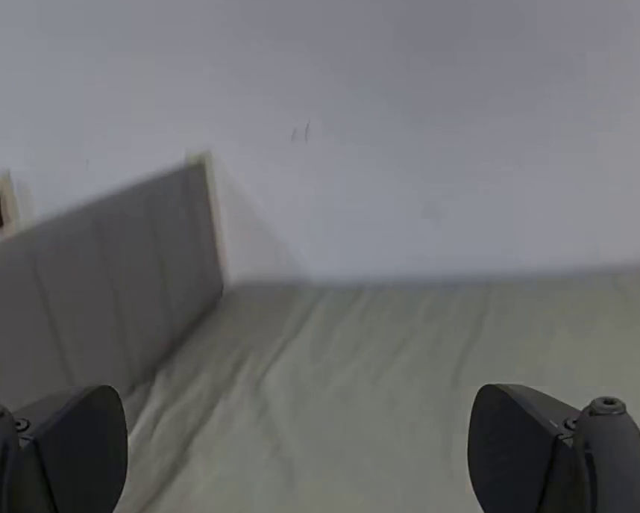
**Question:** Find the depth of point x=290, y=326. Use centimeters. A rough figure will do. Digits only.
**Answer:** 94

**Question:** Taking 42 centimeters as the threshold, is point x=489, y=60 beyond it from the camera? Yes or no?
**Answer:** yes

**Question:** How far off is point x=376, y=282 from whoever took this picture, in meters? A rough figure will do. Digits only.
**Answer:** 1.12

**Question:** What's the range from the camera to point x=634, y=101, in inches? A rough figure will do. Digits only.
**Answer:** 34

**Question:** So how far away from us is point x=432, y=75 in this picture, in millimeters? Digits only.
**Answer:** 954

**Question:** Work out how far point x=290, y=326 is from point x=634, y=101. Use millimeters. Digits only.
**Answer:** 1043

